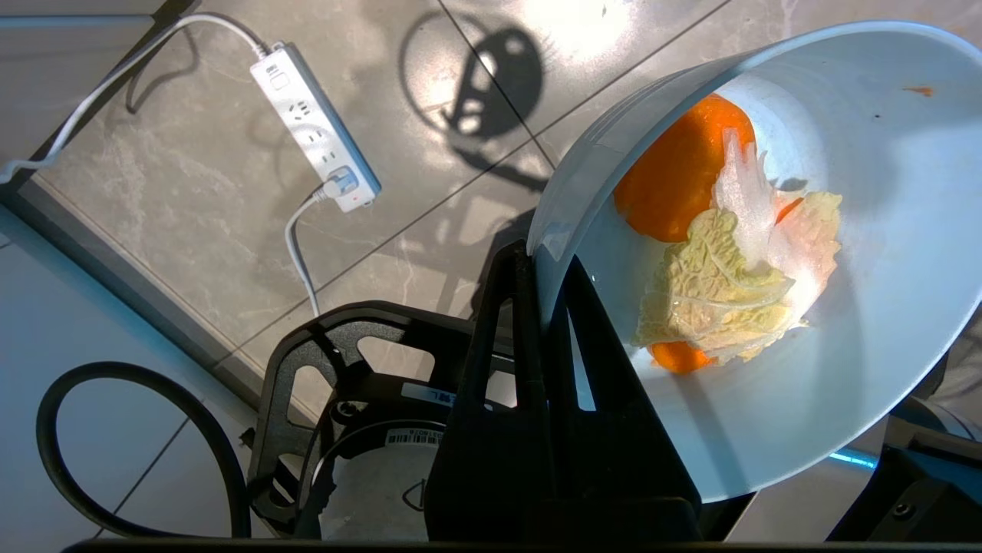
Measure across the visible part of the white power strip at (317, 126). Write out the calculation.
Physical size ≈ 6.2 cm
Endpoints: (295, 140), (337, 114)
Apparent size = sqrt((337 - 295)^2 + (140 - 114)^2) = 49 px
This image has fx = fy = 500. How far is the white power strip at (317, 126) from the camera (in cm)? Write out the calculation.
Depth = focal length * physical size / apparent size = 500 * 6.2 / 49 = 63.3 cm
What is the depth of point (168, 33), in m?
0.60
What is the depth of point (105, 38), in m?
0.47
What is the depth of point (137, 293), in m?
0.78
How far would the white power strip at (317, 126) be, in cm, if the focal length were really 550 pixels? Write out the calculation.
Depth = focal length * physical size / apparent size = 550 * 6.2 / 49 = 69.6 cm
